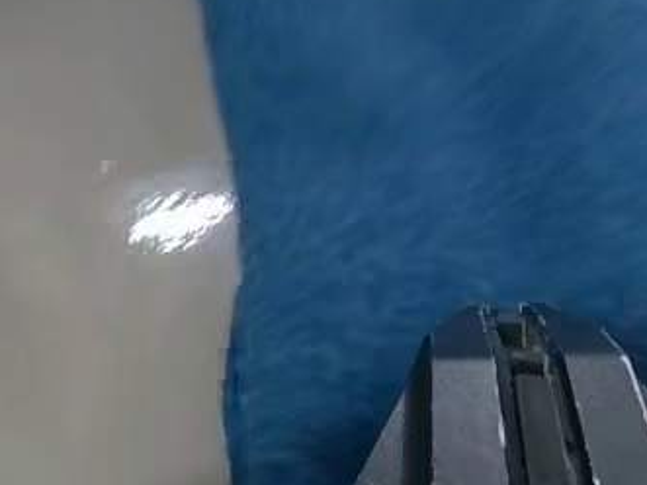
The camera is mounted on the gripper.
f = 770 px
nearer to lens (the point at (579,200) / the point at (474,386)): the point at (474,386)
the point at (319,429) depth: 9.5 cm
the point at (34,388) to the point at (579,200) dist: 8.5 cm
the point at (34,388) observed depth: 12.1 cm
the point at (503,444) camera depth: 6.4 cm
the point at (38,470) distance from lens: 11.3 cm
